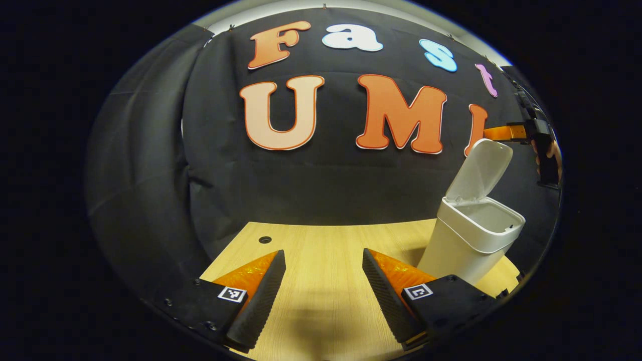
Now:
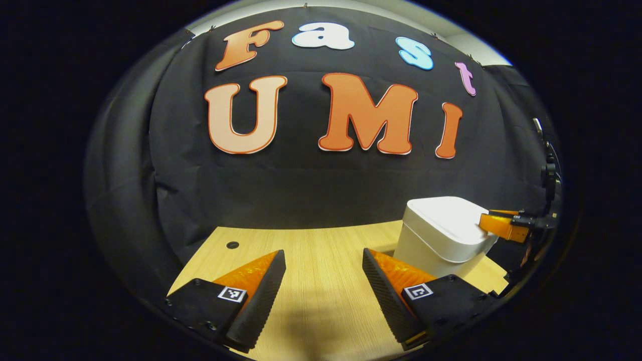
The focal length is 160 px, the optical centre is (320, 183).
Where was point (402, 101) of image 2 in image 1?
[432, 102]
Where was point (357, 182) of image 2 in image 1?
[391, 180]
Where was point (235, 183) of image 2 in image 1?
[272, 179]
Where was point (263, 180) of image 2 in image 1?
[301, 177]
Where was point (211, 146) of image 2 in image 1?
[247, 142]
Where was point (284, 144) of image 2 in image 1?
[322, 142]
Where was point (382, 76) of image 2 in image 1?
[413, 78]
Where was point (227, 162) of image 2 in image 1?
[263, 158]
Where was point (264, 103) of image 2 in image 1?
[302, 102]
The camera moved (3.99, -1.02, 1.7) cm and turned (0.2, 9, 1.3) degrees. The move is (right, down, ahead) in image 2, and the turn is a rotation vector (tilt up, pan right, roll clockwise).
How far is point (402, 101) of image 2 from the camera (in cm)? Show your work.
Same point in image 1: (432, 102)
Lens distortion: too large to triangulate
Depth ~ 45.3 cm
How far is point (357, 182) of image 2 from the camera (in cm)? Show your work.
Same point in image 1: (391, 180)
Lens distortion: small
With the camera's turn undone = (391, 180) rotated by (-0.2, -9, -1.3) degrees = (363, 179)
Parallax in x = 363 - 357 = 6 px, too small to triangulate
Depth ~ 57.0 cm
